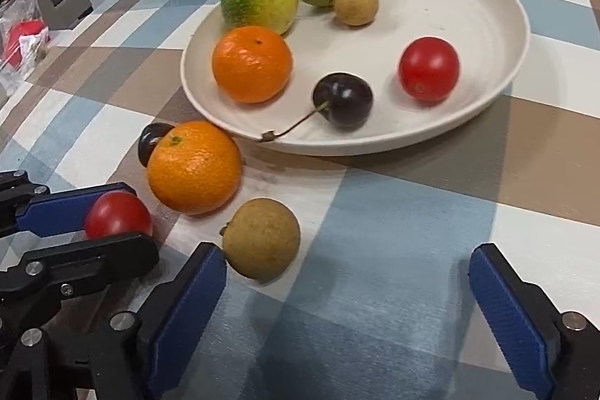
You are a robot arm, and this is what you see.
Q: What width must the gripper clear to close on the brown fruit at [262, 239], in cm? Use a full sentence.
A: The width of the brown fruit at [262, 239] is 2.6 cm.
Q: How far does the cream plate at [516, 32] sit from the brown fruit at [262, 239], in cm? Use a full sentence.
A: distance from the brown fruit at [262, 239] to the cream plate at [516, 32] is roughly 15.9 cm
